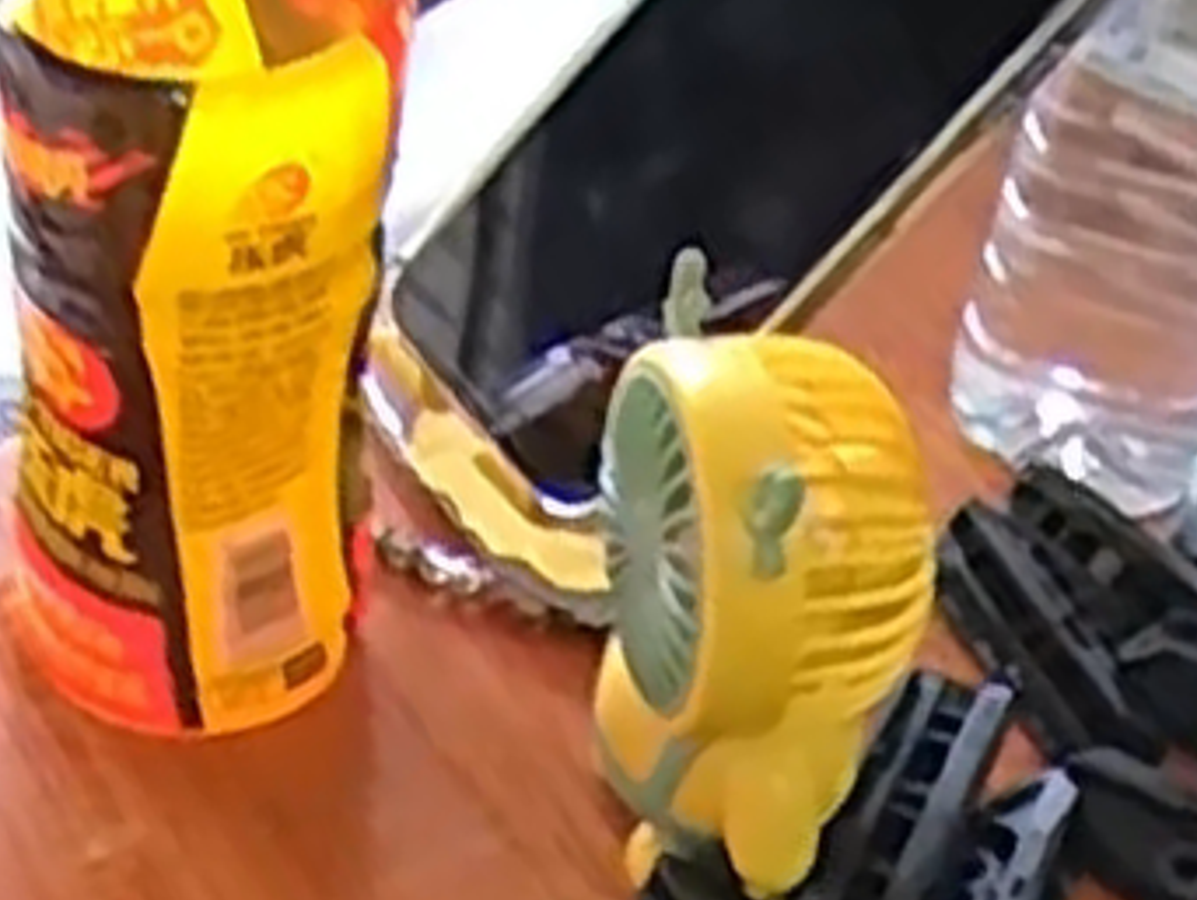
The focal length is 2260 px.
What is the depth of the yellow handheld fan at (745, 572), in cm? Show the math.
Edges: (777, 332), (761, 899)
Actual size ≈ 9.8 cm
Apparent size = sqrt((777 - 761)^2 + (899 - 332)^2) = 567 px
Depth = focal length * actual size / apparent size = 2260 * 9.8 / 567 = 39.1 cm
